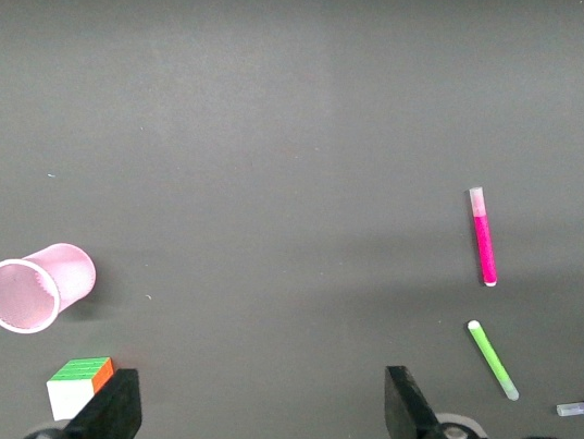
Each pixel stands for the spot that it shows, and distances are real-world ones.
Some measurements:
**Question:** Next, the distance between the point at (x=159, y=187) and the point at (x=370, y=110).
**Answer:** It comes to 0.284 m.

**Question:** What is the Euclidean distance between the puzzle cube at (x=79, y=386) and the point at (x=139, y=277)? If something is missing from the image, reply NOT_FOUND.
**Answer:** Roughly 0.158 m.

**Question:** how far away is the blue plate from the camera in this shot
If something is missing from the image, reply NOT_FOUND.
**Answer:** NOT_FOUND

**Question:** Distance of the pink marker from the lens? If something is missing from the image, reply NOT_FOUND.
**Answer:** Estimated at 0.536 m.

